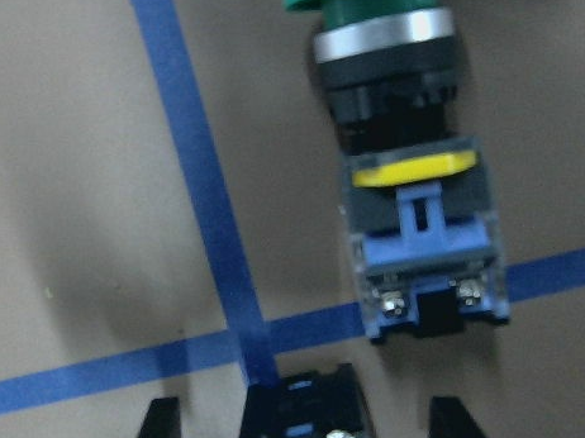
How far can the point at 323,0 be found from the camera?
0.387 ft

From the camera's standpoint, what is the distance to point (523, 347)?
16.0 centimetres

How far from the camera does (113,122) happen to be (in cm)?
14.9

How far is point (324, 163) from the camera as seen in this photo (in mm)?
149

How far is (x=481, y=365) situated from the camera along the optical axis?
16.1 centimetres

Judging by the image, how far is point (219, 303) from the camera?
15.8 cm

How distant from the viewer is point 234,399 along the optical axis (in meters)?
0.164

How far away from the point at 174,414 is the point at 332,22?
0.099 m

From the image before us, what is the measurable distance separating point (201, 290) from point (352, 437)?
0.180ft

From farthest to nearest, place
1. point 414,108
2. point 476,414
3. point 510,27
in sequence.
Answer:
point 476,414 > point 510,27 > point 414,108

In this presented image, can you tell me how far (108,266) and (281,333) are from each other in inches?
1.98

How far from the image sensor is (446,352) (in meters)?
0.160

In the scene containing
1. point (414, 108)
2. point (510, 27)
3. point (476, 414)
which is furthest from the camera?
point (476, 414)

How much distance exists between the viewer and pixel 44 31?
145mm

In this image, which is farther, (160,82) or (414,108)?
(160,82)

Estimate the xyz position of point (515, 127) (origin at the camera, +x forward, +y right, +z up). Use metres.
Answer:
(0.148, 0.056, 0.023)

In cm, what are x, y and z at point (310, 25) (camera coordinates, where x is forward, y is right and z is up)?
(14.3, 0.4, 4.7)

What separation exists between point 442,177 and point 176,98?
71 mm

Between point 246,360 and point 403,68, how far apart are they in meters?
0.090

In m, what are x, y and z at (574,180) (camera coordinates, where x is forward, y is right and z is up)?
(0.151, 0.071, 0.010)

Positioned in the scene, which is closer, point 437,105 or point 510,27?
point 437,105

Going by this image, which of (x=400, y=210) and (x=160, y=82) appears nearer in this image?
(x=400, y=210)

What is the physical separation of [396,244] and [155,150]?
0.069 meters
